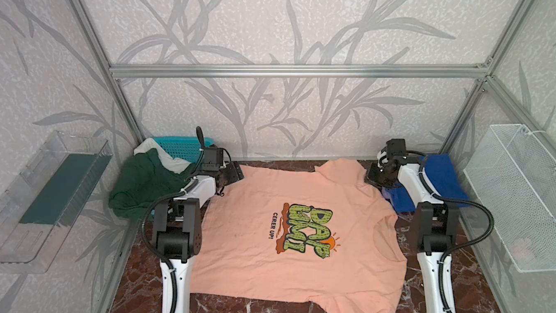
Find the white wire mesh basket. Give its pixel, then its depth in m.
(535, 194), 0.664 m
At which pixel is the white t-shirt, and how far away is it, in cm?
(177, 165), 121.0 cm
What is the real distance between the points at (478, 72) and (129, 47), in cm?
109.4
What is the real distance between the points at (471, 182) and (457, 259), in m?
0.247
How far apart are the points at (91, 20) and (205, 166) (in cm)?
51.4
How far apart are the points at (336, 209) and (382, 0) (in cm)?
65.2
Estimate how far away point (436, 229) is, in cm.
72.0
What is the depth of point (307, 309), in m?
0.863
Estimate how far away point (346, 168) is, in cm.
122.3
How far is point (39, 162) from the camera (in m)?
0.717
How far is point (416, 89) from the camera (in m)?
1.058
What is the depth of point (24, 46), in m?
0.676
